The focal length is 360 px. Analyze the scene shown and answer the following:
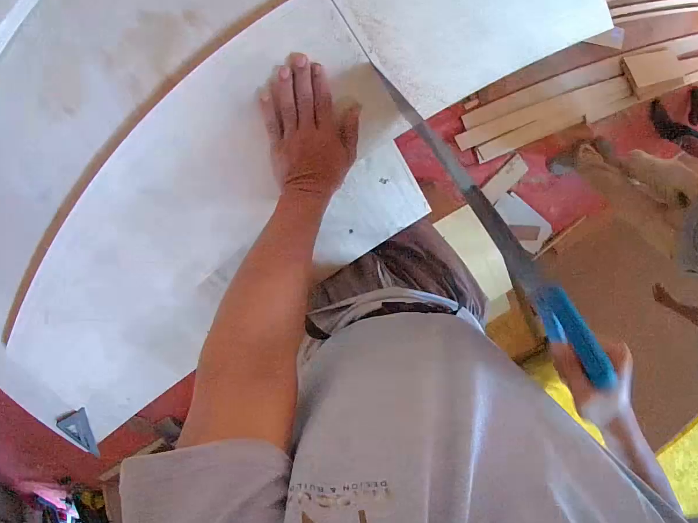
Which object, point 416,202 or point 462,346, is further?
point 416,202

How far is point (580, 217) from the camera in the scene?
159.6 cm

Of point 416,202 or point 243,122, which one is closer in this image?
point 243,122

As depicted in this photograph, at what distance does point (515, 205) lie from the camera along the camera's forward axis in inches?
60.82

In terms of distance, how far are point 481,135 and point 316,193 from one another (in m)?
1.103

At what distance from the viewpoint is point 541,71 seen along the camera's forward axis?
1.199 metres

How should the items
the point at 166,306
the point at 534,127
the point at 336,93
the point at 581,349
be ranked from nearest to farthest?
the point at 581,349 → the point at 336,93 → the point at 166,306 → the point at 534,127

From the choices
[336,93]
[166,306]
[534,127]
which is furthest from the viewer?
[534,127]

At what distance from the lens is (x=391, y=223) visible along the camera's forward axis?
585 millimetres

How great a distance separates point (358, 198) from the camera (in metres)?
0.555

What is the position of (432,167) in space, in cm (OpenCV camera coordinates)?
(33.0, -38.4, 139.2)

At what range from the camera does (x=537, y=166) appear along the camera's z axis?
1.445 m

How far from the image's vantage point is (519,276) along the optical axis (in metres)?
1.666

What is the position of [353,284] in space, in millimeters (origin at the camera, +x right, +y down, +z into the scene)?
(8, 39, 611)

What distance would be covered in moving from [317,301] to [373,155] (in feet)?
0.821

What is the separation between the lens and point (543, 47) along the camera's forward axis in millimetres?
434

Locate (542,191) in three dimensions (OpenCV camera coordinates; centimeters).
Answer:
(91.0, -34.9, 150.9)

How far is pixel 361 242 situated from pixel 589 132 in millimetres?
1421

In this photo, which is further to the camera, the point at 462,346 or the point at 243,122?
the point at 243,122

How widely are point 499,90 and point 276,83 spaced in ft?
3.844

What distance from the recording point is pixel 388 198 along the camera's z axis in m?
0.560

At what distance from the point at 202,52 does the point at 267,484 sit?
18.66 inches

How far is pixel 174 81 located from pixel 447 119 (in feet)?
3.661
